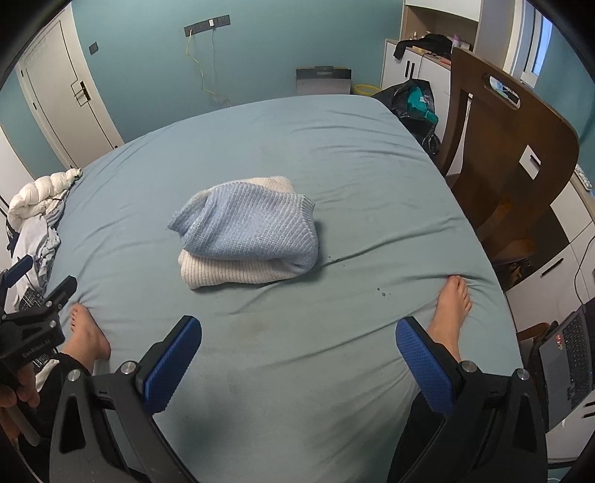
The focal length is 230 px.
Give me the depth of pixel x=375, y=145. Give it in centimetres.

approx. 67.9 cm

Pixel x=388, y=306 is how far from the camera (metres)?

approx. 0.429 m

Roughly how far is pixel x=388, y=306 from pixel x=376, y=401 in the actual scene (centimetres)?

approx. 19.3 cm

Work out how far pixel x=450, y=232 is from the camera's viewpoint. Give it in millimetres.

approx. 505 mm

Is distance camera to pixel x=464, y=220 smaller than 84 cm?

yes

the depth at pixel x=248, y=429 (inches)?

approx. 12.8 in

